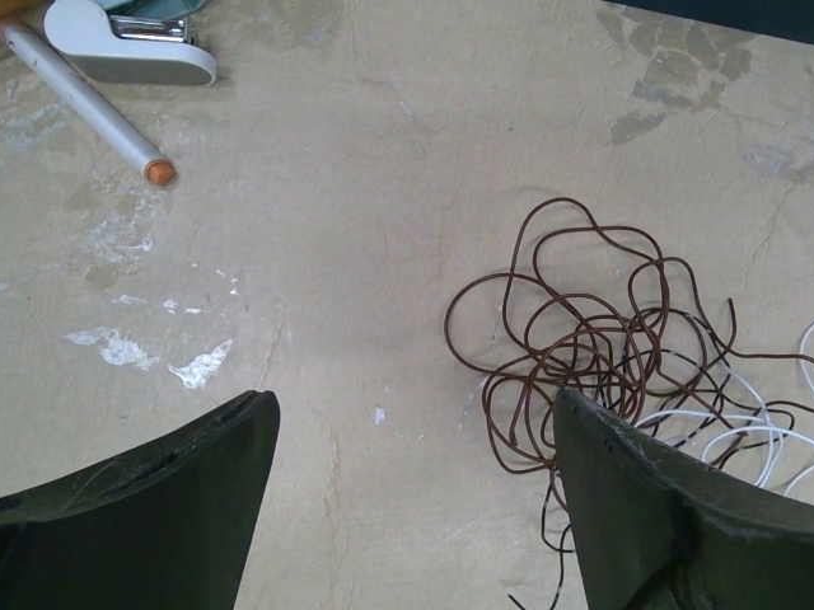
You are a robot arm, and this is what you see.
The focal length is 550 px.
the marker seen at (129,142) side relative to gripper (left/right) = left
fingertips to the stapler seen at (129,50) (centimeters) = 20
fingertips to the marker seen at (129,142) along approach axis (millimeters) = 141
